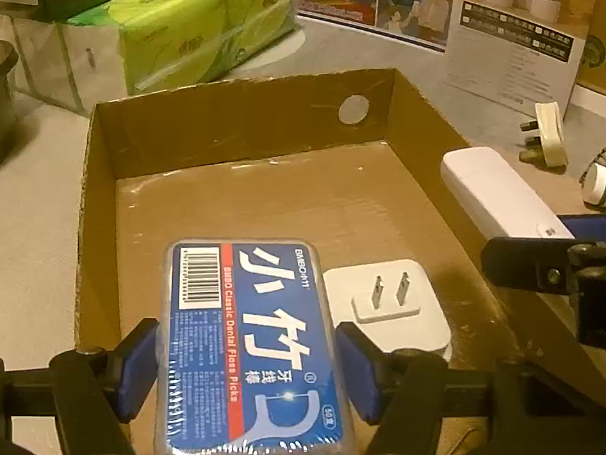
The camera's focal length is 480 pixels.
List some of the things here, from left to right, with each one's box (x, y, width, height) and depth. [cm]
white power adapter: [323, 259, 129, 101]; 21.1 cm
white plug adapter: [519, 103, 49, 66]; 31.7 cm

